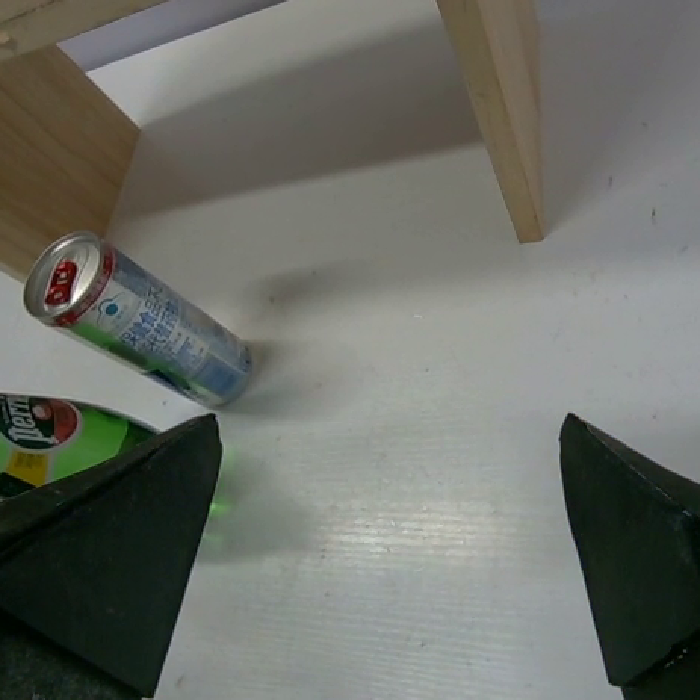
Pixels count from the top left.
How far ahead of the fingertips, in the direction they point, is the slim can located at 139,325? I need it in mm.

134 millimeters

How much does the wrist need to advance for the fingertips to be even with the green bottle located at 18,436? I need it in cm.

6.6 centimeters

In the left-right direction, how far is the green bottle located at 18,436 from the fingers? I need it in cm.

17.7 centimeters left

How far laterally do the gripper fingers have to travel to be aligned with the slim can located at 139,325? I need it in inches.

5.5 inches left

